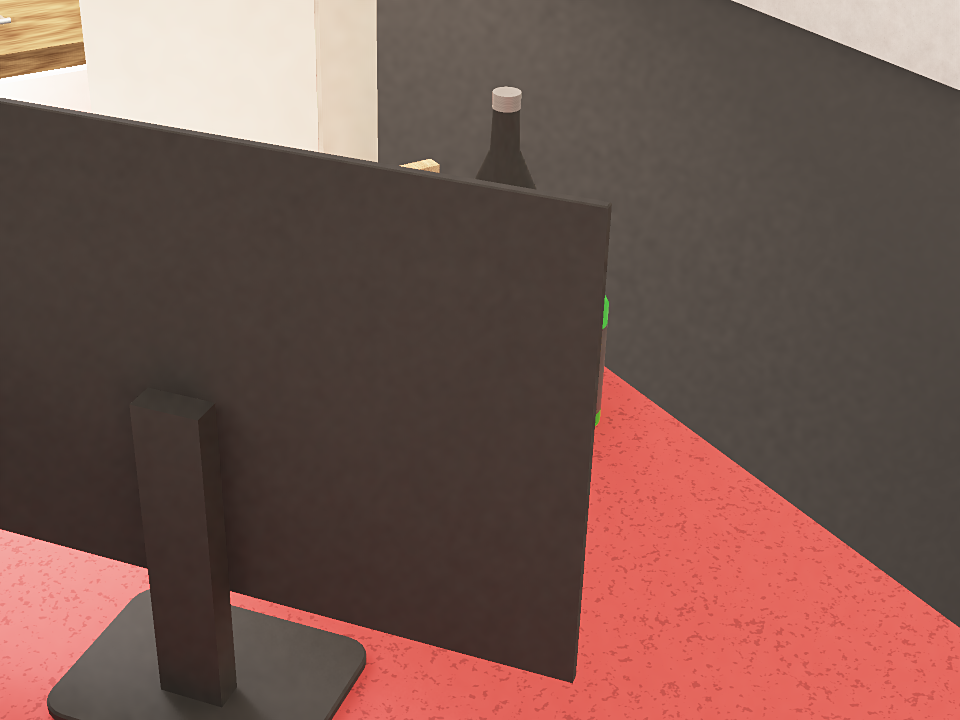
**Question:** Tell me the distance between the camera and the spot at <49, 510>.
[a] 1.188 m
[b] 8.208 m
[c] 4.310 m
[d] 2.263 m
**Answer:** a

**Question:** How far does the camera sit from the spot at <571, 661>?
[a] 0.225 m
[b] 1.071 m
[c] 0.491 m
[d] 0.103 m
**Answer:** b

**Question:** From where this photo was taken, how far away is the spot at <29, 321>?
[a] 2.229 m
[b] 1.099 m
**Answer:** b

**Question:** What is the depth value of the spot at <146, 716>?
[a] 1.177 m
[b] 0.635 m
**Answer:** a

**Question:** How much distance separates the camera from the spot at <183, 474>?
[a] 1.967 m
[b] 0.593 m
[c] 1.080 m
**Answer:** c

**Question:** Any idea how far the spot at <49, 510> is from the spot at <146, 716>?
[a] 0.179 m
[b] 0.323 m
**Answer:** a

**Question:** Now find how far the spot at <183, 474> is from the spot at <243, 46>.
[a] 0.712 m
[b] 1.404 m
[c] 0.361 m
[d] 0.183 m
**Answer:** c

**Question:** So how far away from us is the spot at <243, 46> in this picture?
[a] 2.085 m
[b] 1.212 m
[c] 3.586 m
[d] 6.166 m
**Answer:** b

